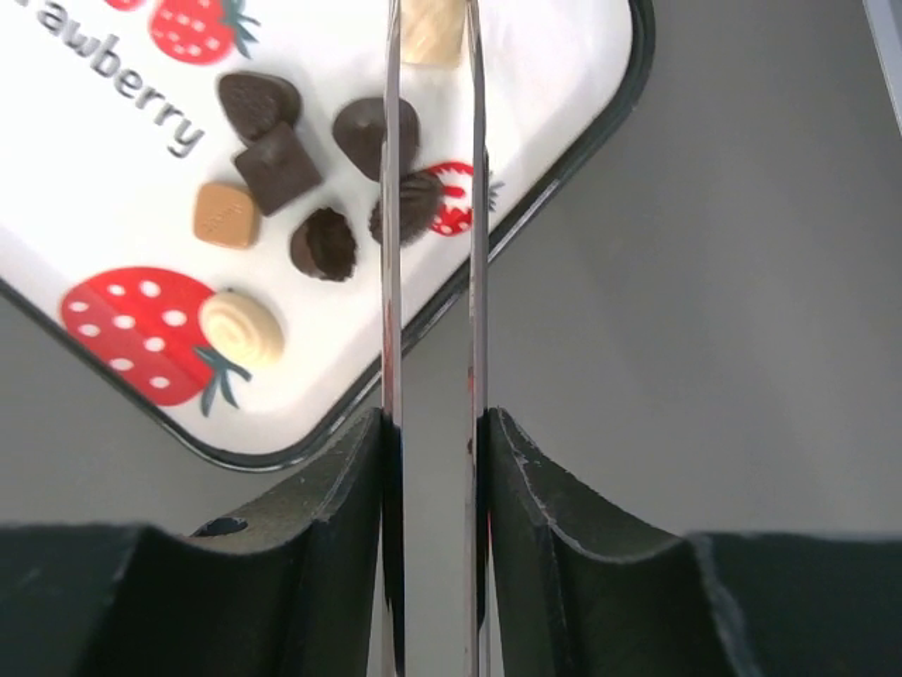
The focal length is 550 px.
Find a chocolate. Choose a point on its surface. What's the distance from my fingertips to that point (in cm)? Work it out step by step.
Where the fingertips would meet: at (437, 418), depth ≈ 14.9 cm
Chocolate: at (276, 169), depth ≈ 21.7 cm
Ahead = object depth - fingertip depth = 21.7 - 14.9 = 6.8 cm
Right of the fingertips ≈ -6.5 cm
Down from the fingertips ≈ -8.9 cm
Total distance = sqrt(ahead^2 + right^2 + down^2) = sqrt(6.8^2 + (-6.5)^2 + (-8.9)^2) = 12.9 cm
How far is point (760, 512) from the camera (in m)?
0.259
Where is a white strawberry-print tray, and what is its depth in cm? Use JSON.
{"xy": [117, 130], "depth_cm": 23.0}
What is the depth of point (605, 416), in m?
0.251
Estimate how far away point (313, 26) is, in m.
0.217
